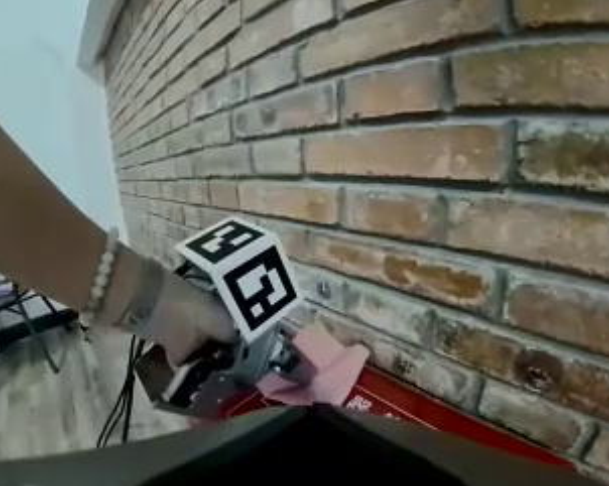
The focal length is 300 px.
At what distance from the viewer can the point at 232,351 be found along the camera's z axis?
23.0 cm

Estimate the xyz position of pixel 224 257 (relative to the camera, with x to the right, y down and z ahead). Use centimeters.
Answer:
(-5.9, 1.0, 22.3)

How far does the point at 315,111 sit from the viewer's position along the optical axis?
35.2 centimetres

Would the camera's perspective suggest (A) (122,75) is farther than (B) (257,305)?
Yes

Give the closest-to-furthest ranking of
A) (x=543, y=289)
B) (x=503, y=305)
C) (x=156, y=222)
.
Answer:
(x=543, y=289) < (x=503, y=305) < (x=156, y=222)

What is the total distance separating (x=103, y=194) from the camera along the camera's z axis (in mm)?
1502

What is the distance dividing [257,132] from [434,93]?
0.280 metres

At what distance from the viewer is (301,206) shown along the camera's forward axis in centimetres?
40.9

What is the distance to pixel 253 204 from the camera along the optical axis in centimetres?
50.3

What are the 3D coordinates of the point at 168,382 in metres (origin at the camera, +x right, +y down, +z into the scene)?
(-0.115, 0.115, 0.230)

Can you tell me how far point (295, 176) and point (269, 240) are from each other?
0.189 metres

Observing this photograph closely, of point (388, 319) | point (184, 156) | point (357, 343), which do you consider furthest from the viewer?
point (184, 156)

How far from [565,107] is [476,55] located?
0.266 feet

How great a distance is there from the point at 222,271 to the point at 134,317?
0.235 ft

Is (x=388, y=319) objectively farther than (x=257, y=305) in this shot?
Yes

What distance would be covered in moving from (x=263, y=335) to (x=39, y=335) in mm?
2018

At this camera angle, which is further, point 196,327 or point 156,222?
point 156,222

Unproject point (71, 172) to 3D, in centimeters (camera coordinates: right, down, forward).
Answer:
(-123.7, -39.0, 139.9)

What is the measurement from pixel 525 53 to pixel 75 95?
6.322ft

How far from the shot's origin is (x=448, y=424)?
25.1 centimetres

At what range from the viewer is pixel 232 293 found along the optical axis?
0.715 feet

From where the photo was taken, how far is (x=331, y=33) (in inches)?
12.06

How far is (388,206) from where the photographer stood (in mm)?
306
